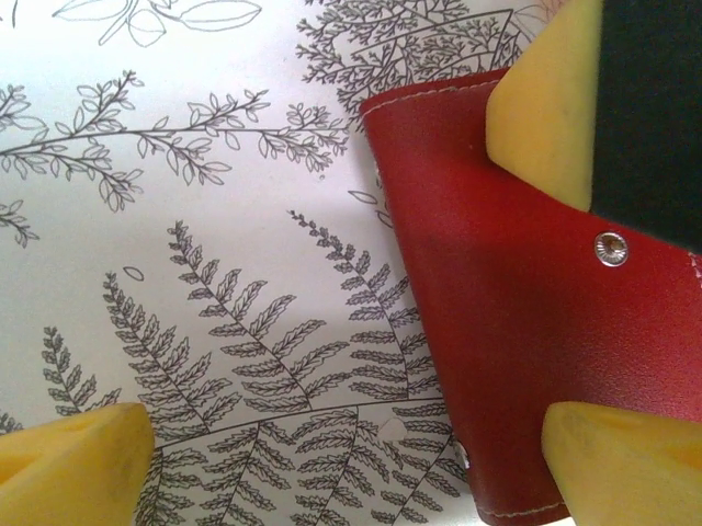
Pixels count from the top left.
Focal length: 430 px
Q: What depth would a depth sensor at the camera report for the small metal snap at 612,248?
A: It's 10.2 centimeters away.
Q: Checking: how far is the card holder at 505,330 from the small metal snap at 612,248?
A: Straight line: 3.3 centimeters.
Q: How much is the distance from the surface at 504,105 to the surface at 565,430?
A: Approximately 6.9 centimeters.
Q: I want to know how far the card holder at 505,330 is from the camera.
A: That's 9.9 centimeters.
Q: In this picture, how far from the camera is the surface at 131,214?
A: About 10.4 centimeters.
Q: Please verify whether the lens is less than 7 centimeters from the surface at 565,430.
A: No
Q: Report the depth value at the surface at 292,29.
A: Approximately 11.3 centimeters.
